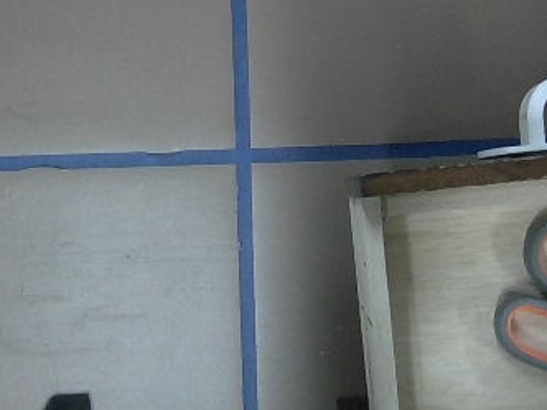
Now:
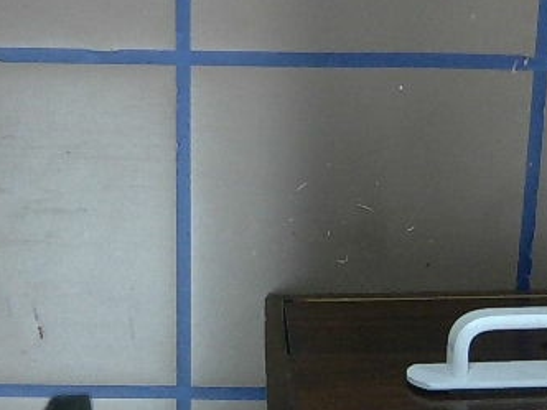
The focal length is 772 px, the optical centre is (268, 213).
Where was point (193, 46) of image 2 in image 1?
[253, 144]
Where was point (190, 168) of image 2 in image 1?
[253, 268]
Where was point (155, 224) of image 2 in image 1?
[219, 327]
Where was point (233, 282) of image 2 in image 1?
[301, 385]
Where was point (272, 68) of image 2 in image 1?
[334, 162]
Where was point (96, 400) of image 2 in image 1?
out of view
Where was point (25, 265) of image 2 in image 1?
[86, 375]
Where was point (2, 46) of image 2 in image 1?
[60, 153]
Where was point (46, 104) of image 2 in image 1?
[105, 209]
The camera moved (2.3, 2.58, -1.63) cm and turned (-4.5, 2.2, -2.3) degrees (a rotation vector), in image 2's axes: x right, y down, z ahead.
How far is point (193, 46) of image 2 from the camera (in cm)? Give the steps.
Match in image 1: (253, 144)
Lens distortion: small
Corrected for the turn = (253, 144) rotated by (4.5, -2.2, 2.3) degrees = (227, 81)
Parallax in y = 81 - 46 = 35 px
Pixels from centre = 81 - 213 = -132 px
Depth = (focal length × move down - pixels from centre × move ahead) / parallax = (772 × 2.58 - (-132) × (-1.63)) / 35 = (1991.76 - 215.16) / 35 = 1776.6 / 35 = 50.8 cm
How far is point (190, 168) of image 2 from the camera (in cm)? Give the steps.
Match in image 1: (253, 268)
Lens distortion: small
Corrected for the turn = (253, 268) rotated by (4.5, -2.2, 2.3) degrees = (222, 206)
Parallax in y = 206 - 168 = 38 px
Pixels from centre = 206 - 213 = -7 px
Depth = (focal length × move down - pixels from centre × move ahead) / parallax = (772 × 2.58 - (-7) × (-1.63)) / 38 = (1991.76 - 11.41) / 38 = 1980.35 / 38 = 52.1 cm
